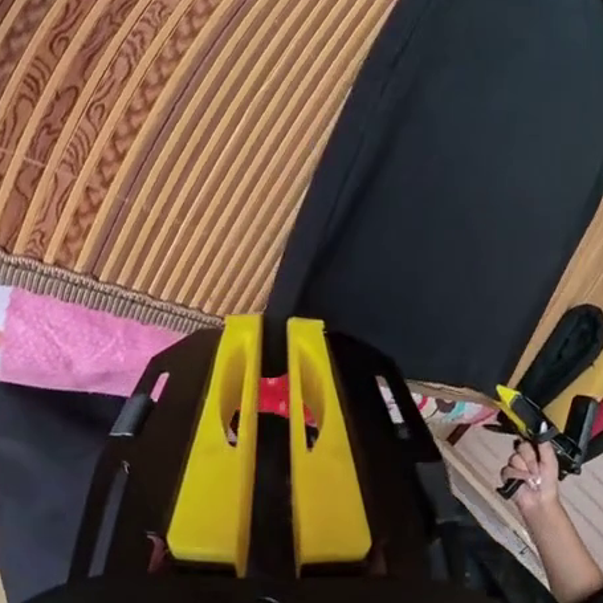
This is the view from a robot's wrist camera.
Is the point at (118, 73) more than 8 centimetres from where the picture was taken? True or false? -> True.
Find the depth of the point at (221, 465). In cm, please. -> About 7.3 centimetres.
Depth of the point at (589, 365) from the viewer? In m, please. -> About 0.617 metres.
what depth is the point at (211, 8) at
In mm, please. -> About 117 millimetres.
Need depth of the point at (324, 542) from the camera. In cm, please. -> About 6.0 centimetres.
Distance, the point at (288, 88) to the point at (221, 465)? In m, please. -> About 0.152 metres.
